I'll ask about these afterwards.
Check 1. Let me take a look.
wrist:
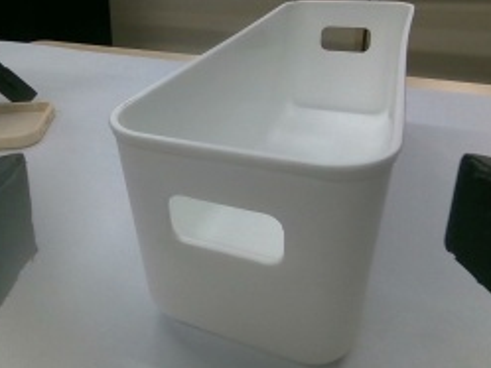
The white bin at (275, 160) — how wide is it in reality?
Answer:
86 mm
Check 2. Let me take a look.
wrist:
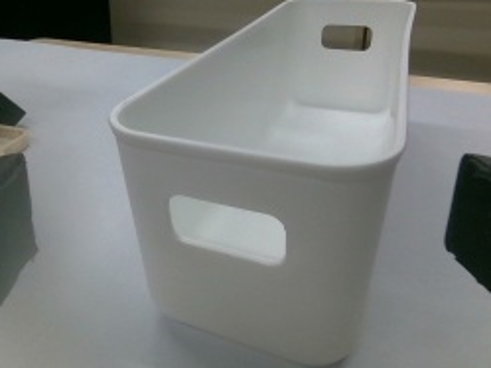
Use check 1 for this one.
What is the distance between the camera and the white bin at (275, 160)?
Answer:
122 mm
